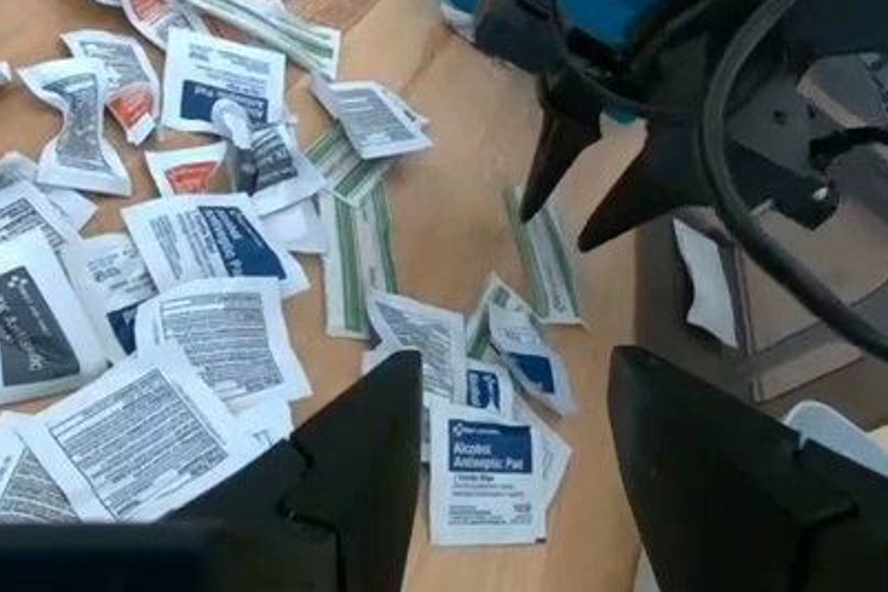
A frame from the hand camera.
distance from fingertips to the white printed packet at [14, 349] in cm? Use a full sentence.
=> The gap from the gripper tips to the white printed packet at [14, 349] is around 16.7 centimeters.
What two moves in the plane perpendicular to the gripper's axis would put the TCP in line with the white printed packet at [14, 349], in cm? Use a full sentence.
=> Aligning the claw with the white printed packet at [14, 349] in the gripper frame takes 13.6 centimeters to the left and 4.3 centimeters down.
